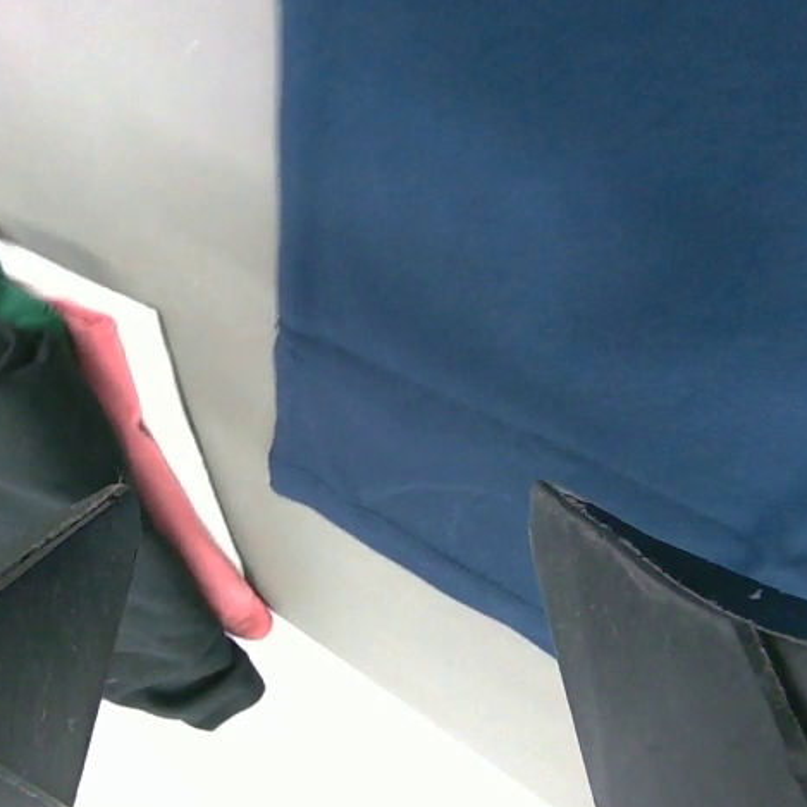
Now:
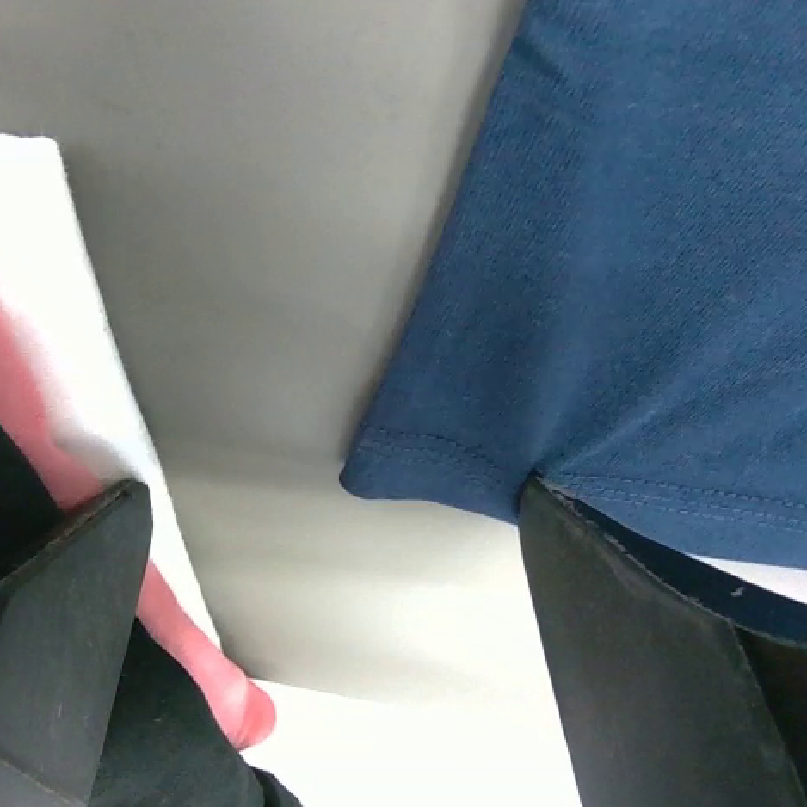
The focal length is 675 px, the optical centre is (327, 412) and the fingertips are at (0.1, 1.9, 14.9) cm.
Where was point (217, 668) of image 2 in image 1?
[226, 574]
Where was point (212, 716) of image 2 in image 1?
[213, 597]
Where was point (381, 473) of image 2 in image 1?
[284, 482]
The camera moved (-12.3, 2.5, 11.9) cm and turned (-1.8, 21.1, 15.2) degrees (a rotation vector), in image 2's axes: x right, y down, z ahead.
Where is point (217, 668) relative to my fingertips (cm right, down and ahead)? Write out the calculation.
Match in image 1: (226, 574)
Lens distortion: small
With the camera's turn undone = (226, 574) rotated by (1.8, -21.1, -15.2) degrees = (1, 629)
Shift in x = 1 - 217 = -216 px
Pixels from centre = 1 - 327 = -326 px
Depth = (focal length * move right - pixels from centre * move ahead) / shift = (675 * (-12.3) - (-326) * 11.9) / (-216) = (-8302.5 - (-3879.4)) / (-216) = -4423.1 / (-216) = 20.5 cm
Right of the camera = (x - centre x) * depth / focal length = (217 - 327) * 20.5 / 675 = -3.3 cm
Down from the camera = (y - centre y) * depth / focal length = (668 - 412) * 20.5 / 675 = 7.8 cm
From the fingertips = (right, down, depth) - fingertips = (-3.3, 7.8, 20.5) - (0.1, 1.9, 14.9) = (-3.4, 5.9, 5.6) cm
Between the fingers? no
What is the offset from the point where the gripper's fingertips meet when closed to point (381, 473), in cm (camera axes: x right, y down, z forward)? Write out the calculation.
Match in image 1: (284, 482)
Lens distortion: small
With the camera's turn undone = (284, 482) rotated by (1.8, -21.1, -15.2) degrees = (40, 511)
Shift in x = 40 - 381 = -341 px
Pixels from centre = 40 - 327 = -287 px
Depth = (focal length * move right - pixels from centre * move ahead) / shift = (675 * (-12.3) - (-287) * 11.9) / (-341) = (-8302.5 - (-3415.3)) / (-341) = -4887.2 / (-341) = 14.3 cm
Right of the camera = (x - centre x) * depth / focal length = (381 - 327) * 14.3 / 675 = 1.1 cm
Down from the camera = (y - centre y) * depth / focal length = (473 - 412) * 14.3 / 675 = 1.3 cm
From the fingertips = (right, down, depth) - fingertips = (1.1, 1.3, 14.3) - (0.1, 1.9, 14.9) = (1.0, -0.6, -0.6) cm
Between the fingers? yes
